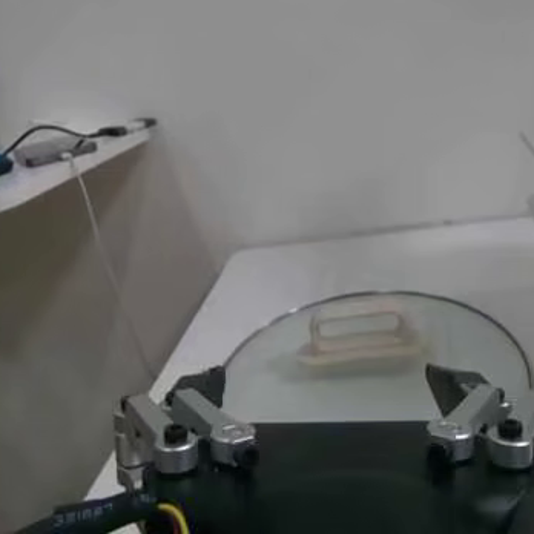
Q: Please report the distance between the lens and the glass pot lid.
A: 17.4 inches.
